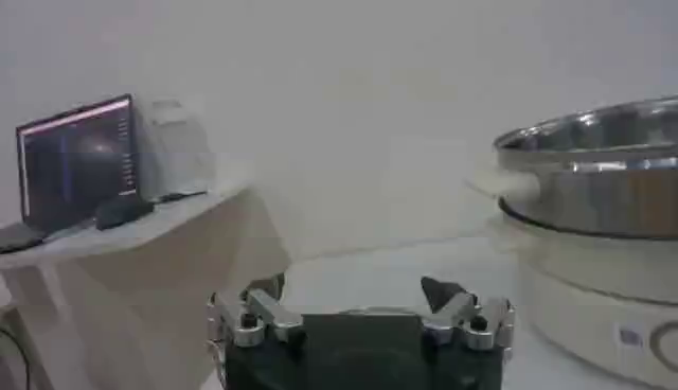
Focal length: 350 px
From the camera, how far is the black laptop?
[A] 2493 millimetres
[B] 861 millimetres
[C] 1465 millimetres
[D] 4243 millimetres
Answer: [B] 861 millimetres
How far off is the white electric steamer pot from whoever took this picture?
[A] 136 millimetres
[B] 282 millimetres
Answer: [B] 282 millimetres
